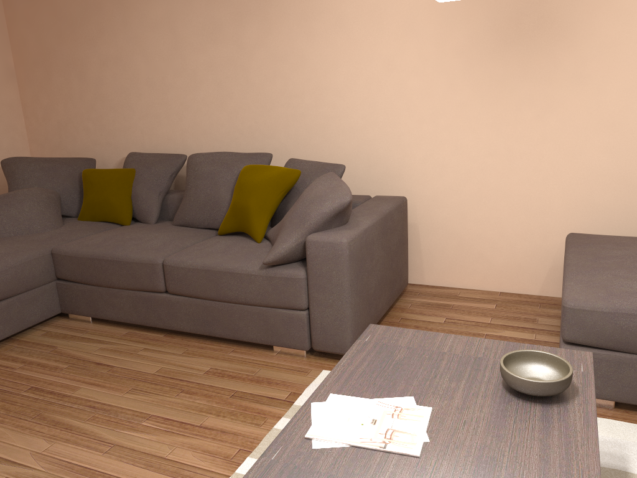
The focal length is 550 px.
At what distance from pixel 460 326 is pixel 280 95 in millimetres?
2312

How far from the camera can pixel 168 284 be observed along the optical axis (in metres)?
3.57

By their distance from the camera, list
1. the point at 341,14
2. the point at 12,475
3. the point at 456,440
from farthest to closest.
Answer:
the point at 341,14, the point at 12,475, the point at 456,440

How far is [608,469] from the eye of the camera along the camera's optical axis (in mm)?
2211

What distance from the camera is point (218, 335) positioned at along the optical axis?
3509 mm

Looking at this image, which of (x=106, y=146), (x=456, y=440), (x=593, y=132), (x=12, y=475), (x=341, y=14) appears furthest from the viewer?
(x=106, y=146)

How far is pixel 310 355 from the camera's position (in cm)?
333

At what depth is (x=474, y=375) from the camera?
6.22 feet

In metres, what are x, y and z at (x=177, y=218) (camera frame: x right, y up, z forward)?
(-1.11, 0.16, 4.37)

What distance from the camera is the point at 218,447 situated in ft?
8.18

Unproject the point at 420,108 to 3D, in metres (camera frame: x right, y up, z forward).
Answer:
(0.75, 0.96, 4.06)

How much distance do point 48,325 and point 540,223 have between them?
362cm

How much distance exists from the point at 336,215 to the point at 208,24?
2428 millimetres

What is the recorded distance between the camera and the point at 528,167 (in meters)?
3.86

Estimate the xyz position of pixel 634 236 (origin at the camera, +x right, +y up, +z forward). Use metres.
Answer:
(2.00, 0.01, 3.48)

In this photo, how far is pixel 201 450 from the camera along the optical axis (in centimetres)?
248

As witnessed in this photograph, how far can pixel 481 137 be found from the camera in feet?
12.9

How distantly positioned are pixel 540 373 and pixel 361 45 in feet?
9.79

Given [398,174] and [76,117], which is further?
[76,117]

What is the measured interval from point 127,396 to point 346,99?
2.64m

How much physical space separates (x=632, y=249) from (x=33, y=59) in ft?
18.0

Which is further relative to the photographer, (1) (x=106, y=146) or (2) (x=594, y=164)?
(1) (x=106, y=146)

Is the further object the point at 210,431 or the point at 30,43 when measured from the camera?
the point at 30,43
